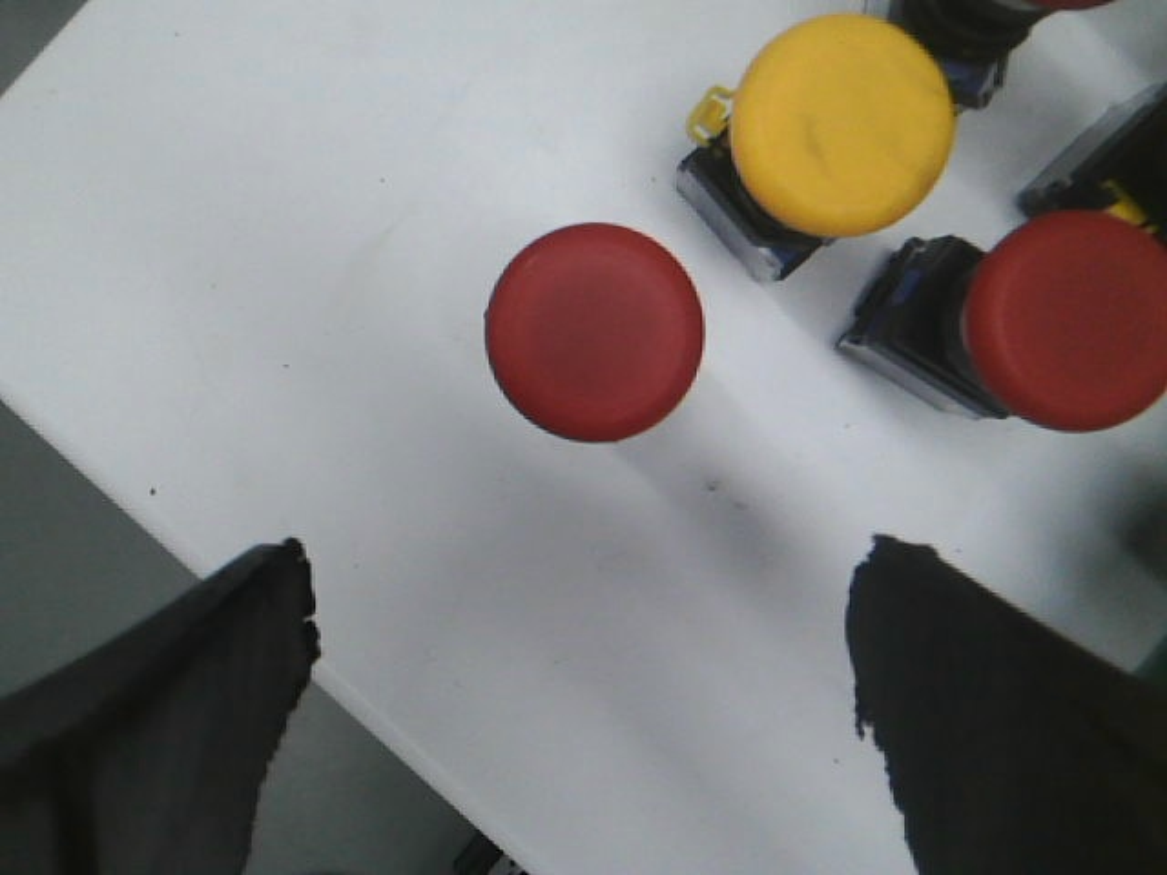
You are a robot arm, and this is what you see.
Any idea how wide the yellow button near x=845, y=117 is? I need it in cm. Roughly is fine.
Best guess: 4 centimetres.

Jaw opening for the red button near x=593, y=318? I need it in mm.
Somewhere near 37 millimetres.

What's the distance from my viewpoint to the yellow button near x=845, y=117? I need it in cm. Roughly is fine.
I'd estimate 15 centimetres.

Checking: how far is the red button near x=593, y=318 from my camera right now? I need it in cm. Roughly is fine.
Roughly 15 centimetres.

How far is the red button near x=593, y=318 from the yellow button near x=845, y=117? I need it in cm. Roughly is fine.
~5 centimetres

